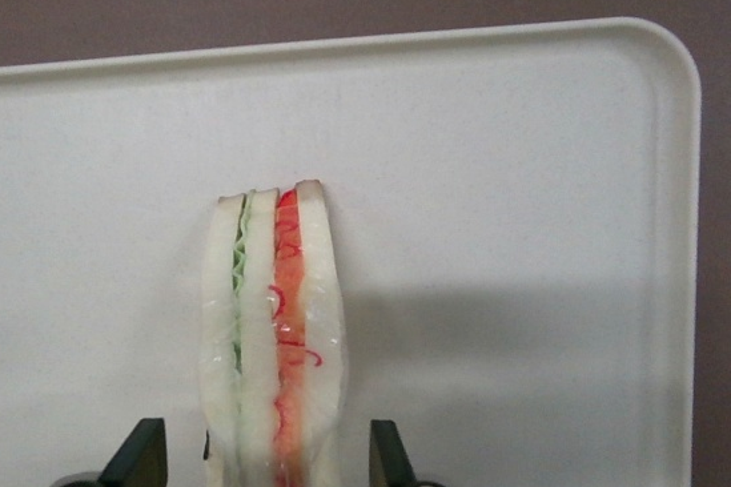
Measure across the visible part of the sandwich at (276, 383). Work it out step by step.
True size ~ 4.7 cm
Endpoints: (201, 383), (346, 383)
Size in pixels = 346 - 201 = 145 px
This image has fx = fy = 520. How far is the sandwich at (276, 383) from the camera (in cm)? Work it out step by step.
Distance from the camera = focal length * true size / size in pixels = 520 * 4.7 / 145 = 16.9 cm
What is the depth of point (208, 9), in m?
0.22
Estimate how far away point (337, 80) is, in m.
0.22
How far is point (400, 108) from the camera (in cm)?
22.3
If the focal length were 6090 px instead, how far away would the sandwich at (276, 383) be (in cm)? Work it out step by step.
Distance from the camera = focal length * true size / size in pixels = 6090 * 4.7 / 145 = 197.4 cm
